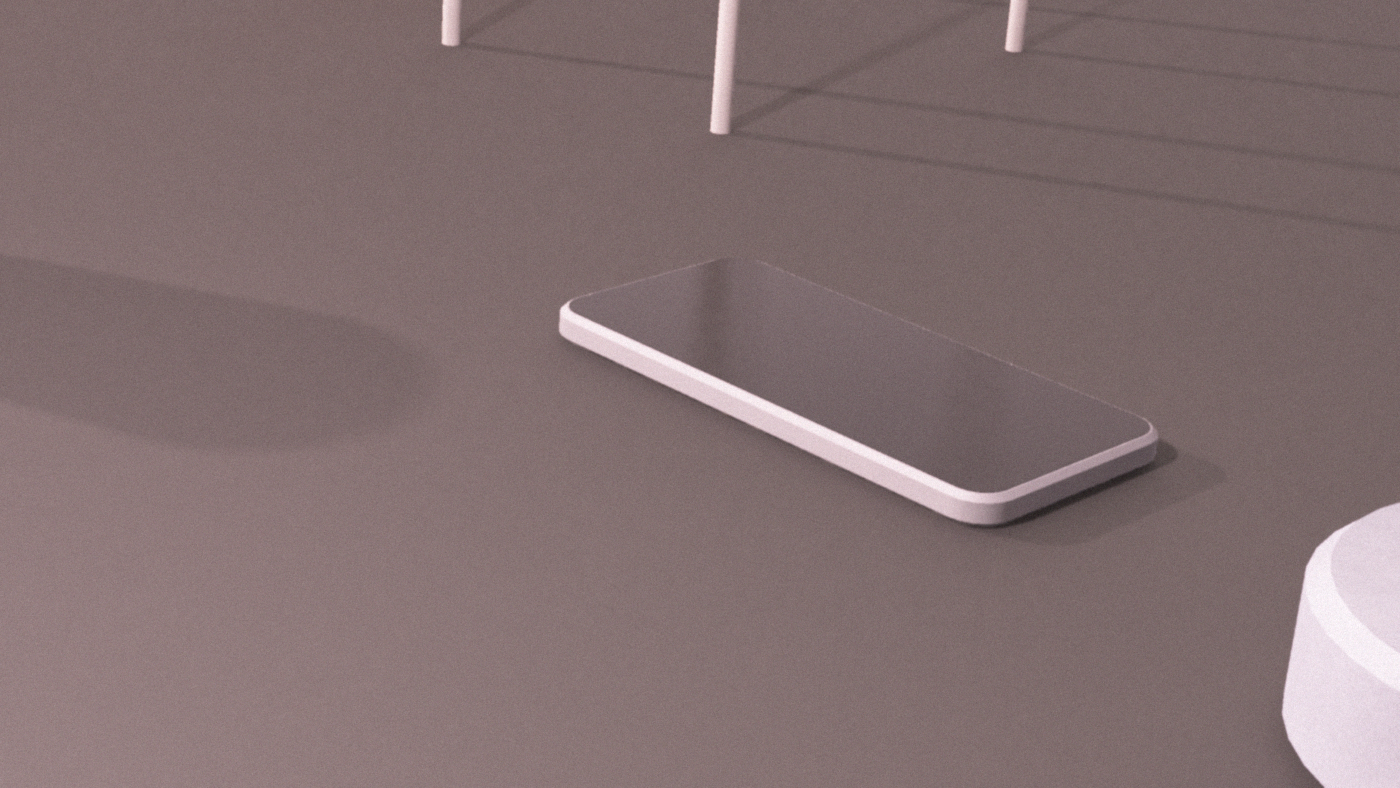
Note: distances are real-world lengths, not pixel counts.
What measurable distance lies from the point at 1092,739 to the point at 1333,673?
0.048 meters

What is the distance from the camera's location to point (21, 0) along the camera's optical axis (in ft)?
2.984

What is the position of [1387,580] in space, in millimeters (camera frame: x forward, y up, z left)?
(477, -34, -127)

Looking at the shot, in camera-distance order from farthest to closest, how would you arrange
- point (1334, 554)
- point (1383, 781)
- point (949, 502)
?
point (949, 502)
point (1334, 554)
point (1383, 781)

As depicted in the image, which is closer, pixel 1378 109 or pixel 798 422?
pixel 798 422

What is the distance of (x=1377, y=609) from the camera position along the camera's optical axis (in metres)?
0.466

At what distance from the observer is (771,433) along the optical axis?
0.603m

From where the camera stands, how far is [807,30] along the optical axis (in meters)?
0.944

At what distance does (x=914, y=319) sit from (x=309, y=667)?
0.793ft

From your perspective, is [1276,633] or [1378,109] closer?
[1276,633]

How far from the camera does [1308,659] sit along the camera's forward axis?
47.4cm

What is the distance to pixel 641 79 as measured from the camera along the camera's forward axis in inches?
34.28

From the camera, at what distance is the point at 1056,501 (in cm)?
58.0

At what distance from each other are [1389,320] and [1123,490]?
0.152m

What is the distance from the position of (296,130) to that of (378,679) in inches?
13.38

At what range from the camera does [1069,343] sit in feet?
2.208

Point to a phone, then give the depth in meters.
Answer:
[862, 389], 0.614 meters

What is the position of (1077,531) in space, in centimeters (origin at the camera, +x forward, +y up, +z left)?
(56.9, -3.0, -8.3)
